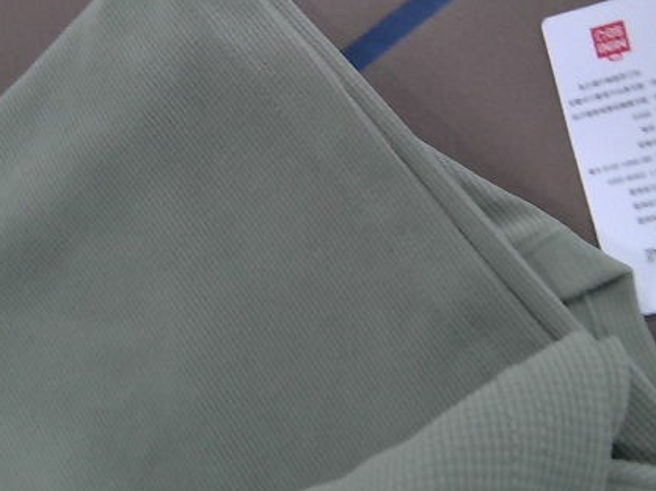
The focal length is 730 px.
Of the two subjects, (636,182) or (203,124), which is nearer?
(636,182)

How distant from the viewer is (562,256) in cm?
23.6

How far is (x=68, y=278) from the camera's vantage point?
26.8 centimetres

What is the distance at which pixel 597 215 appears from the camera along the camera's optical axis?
0.237 m

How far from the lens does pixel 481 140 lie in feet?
0.798

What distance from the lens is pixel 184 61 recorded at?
0.257 metres

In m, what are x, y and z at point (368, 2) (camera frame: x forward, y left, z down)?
(0.249, -0.014, -0.085)

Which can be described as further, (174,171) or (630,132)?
(174,171)

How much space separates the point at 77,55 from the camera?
10.55 inches

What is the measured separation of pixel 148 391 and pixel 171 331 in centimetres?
2.3

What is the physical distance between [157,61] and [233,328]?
0.330 feet

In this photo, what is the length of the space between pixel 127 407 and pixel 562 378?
6.14 inches

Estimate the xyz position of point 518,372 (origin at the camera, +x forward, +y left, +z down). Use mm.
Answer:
(180, -46, 30)

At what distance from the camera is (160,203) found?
26.1cm

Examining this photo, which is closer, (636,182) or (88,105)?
(636,182)

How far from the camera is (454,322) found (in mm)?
241

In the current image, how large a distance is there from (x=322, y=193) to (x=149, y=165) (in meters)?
0.066

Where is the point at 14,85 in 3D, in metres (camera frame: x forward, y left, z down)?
(0.273, 0.121, -0.062)

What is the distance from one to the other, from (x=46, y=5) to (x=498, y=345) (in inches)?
8.22

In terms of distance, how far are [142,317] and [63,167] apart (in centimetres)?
6.5

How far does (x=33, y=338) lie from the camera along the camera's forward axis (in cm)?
27.0
